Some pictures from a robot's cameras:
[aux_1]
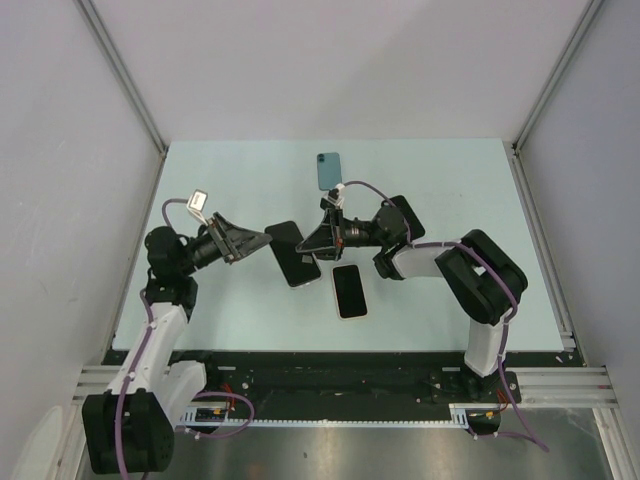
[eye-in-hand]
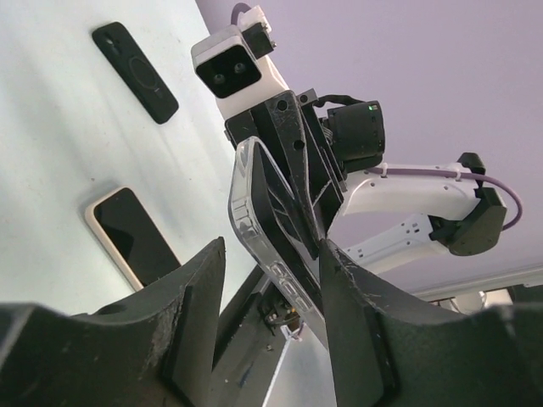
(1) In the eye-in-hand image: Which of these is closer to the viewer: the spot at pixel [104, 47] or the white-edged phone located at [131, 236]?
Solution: The white-edged phone located at [131, 236]
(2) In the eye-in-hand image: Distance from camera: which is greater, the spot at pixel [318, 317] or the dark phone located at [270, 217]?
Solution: The spot at pixel [318, 317]
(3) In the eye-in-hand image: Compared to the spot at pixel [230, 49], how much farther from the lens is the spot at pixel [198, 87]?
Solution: Roughly 0.429 m
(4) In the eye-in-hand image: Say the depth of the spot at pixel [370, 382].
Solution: Roughly 0.070 m
